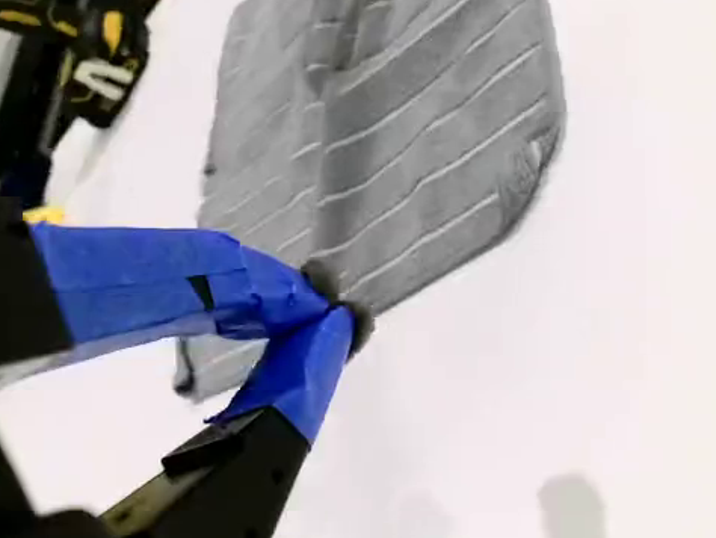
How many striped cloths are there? There is one striped cloth.
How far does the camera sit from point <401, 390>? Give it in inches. Approx. 10 in
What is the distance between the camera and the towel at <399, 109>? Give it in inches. Approx. 12 in
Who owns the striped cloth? The photo can't show who owns it.
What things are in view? Blue-covered gripper fingers, a grey striped cloth, black and yellow equipment, a white surface
